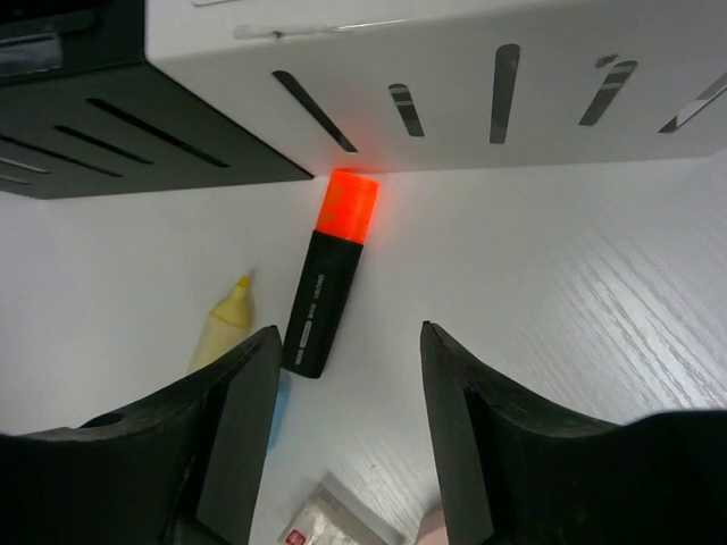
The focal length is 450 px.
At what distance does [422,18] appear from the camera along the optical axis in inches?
3.96

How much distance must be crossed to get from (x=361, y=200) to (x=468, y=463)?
6.07 inches

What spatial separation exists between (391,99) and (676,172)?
142mm

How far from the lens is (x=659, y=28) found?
10.1 centimetres

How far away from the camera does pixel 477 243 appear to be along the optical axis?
0.218 m

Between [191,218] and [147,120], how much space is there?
4.24 inches

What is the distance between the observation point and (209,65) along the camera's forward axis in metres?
0.122

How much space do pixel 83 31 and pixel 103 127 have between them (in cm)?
4.8

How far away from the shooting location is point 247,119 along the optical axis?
16.0 centimetres

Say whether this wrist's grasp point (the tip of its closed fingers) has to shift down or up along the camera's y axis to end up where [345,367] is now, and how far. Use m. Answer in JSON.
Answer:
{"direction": "down", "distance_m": 0.028}

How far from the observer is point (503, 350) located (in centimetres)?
21.3

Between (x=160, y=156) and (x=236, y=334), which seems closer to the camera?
(x=160, y=156)

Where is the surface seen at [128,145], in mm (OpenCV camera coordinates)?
(-97, -53, 183)

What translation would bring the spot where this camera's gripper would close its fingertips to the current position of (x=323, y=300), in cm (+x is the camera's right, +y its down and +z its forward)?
(-1.6, -0.7, 7.3)

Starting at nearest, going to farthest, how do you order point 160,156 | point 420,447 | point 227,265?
1. point 160,156
2. point 420,447
3. point 227,265

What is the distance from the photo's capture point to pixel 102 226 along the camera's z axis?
275 millimetres

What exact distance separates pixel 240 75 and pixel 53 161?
0.131m

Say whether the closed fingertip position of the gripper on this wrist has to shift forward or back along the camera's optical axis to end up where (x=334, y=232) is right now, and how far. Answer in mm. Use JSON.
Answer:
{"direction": "forward", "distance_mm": 71}

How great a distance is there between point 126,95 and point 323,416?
169 millimetres

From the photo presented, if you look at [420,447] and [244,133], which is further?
[420,447]

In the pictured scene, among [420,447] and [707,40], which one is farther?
[420,447]

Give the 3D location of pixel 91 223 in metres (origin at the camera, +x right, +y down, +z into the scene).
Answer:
(-0.171, -0.033, 0.278)

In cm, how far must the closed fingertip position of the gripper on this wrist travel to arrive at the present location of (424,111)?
7.9

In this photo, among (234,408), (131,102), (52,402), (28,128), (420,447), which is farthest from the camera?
(52,402)

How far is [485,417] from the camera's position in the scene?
7.5 centimetres

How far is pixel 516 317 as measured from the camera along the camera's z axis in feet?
0.696

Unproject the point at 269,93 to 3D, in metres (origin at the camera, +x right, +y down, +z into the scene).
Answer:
(-0.030, -0.057, 0.139)
